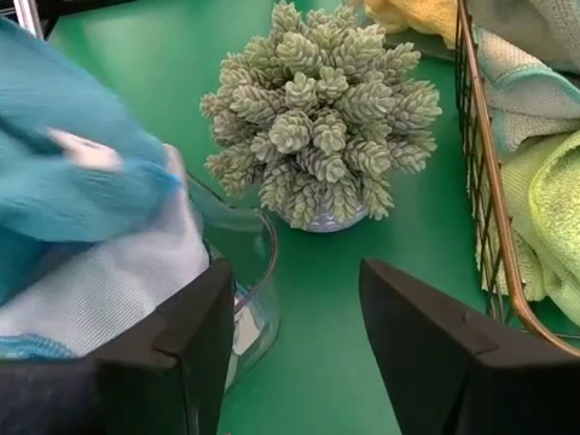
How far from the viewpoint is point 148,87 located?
1.443 ft

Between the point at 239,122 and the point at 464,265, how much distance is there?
7.19 inches

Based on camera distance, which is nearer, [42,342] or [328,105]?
[42,342]

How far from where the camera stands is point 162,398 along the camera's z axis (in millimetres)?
49

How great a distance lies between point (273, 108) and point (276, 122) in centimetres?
2.0

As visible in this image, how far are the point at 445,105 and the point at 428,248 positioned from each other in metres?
0.155

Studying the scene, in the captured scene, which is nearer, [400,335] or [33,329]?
[400,335]

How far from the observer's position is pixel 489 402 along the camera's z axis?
0.058 metres

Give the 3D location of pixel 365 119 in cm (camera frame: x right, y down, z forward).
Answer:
(4.0, -5.3, 21.6)

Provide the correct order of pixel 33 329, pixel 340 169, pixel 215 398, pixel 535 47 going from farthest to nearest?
pixel 535 47 → pixel 340 169 → pixel 33 329 → pixel 215 398

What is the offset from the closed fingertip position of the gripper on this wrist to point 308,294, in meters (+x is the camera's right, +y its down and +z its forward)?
(0.011, 0.035, 0.169)

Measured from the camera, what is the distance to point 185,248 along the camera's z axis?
0.639ft

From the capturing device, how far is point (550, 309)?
25.7 cm

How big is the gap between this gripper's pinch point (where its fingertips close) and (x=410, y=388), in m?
0.040

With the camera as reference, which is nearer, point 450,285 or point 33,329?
point 33,329

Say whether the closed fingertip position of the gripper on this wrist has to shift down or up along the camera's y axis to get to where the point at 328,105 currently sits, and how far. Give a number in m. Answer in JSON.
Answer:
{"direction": "up", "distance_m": 0.082}

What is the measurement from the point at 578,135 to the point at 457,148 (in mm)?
122

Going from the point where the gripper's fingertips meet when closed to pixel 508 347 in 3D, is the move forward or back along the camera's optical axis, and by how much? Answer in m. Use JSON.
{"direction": "back", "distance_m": 0.047}

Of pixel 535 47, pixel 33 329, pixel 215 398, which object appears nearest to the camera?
pixel 215 398

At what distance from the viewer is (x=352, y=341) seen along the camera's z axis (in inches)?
10.15

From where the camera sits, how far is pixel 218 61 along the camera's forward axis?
1.488 feet

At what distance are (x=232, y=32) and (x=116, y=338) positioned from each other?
493 mm

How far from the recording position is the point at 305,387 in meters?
0.245

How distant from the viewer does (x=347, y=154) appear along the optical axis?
0.223m

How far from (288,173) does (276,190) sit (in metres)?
0.013

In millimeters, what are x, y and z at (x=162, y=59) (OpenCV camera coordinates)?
(-157, -194, 470)

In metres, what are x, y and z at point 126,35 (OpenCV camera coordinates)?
(-0.223, -0.248, 0.515)
